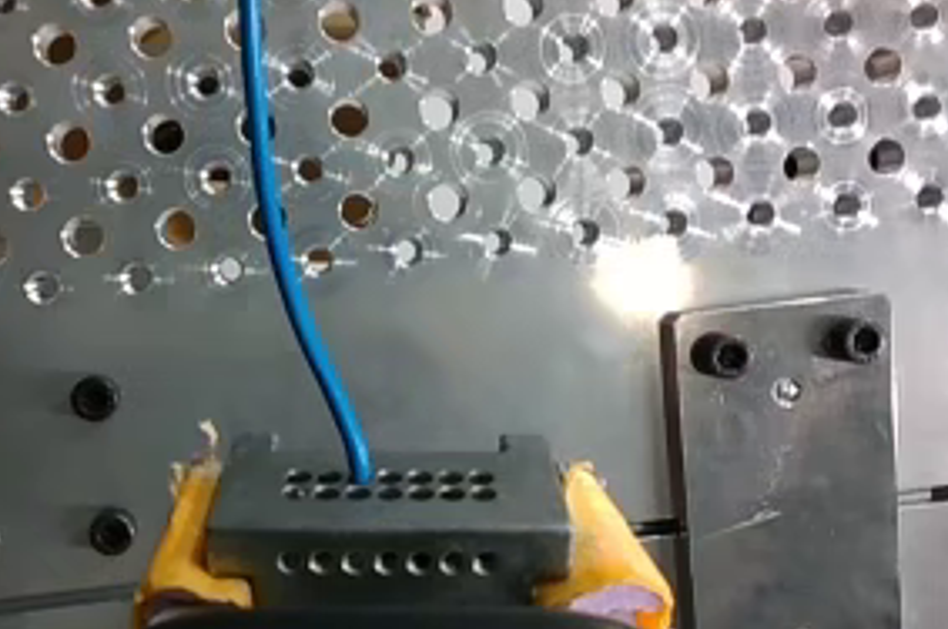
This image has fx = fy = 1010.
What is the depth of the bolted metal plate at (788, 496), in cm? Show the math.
Actual size ≈ 5.1 cm
Edge pixels: (680, 515), (897, 505)
Apparent size = √((897 − 680)² + (515 − 505)²) = 217 px
Distance = focal length × actual size ÷ apparent size = 1010 × 5.1 ÷ 217 = 23.7 cm
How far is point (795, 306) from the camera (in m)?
0.228
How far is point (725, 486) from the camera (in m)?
0.233
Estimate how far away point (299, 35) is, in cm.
21.7
